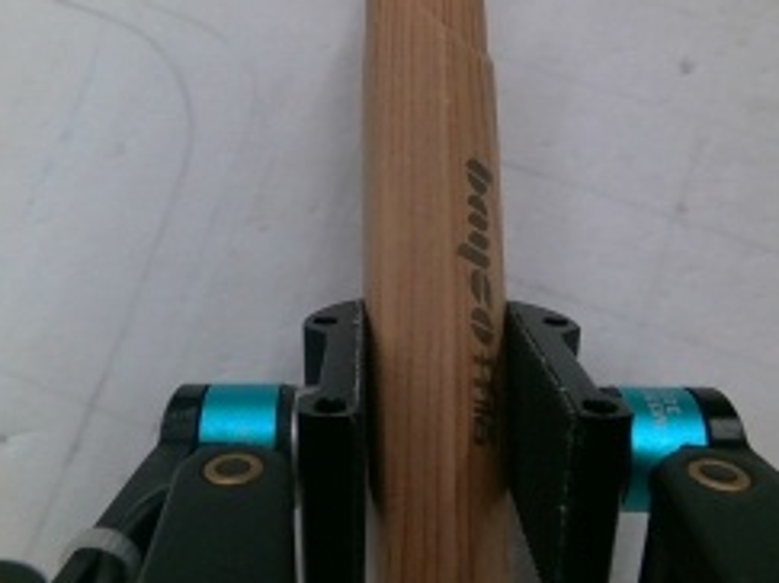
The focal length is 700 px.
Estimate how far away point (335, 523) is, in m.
0.072
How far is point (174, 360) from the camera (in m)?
0.117
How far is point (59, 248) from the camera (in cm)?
12.2
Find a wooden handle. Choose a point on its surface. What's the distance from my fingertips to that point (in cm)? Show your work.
Where the fingertips would meet: at (428, 374), depth ≈ 11.4 cm
Wooden handle: at (431, 216), depth ≈ 8.3 cm
Ahead = object depth − fingertip depth = 8.3 − 11.4 = -3.1 cm
Right of the fingertips ≈ -0.2 cm
Down from the fingertips ≈ -2.1 cm
Total distance = √(ahead² + right² + down²) = √((-3.1)² + (-0.2)² + (-2.1)²) = 3.7 cm
